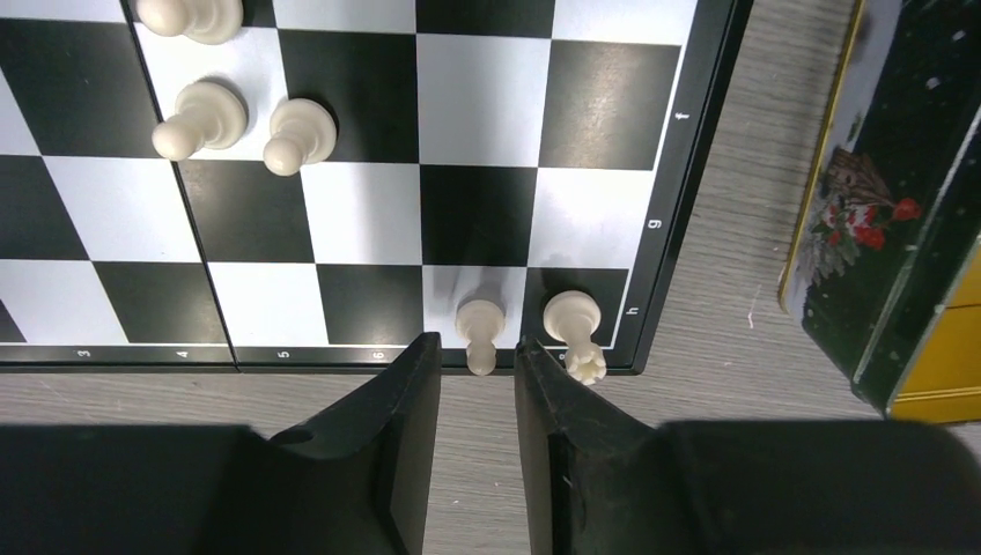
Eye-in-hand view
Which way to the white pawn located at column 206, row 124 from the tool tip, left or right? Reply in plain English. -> left
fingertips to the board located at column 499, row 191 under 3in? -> yes
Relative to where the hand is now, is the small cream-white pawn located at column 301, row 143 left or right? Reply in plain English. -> Going by the photo, left.
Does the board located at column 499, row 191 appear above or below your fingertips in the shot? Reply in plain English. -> In the shot, the board located at column 499, row 191 is above the fingertips.
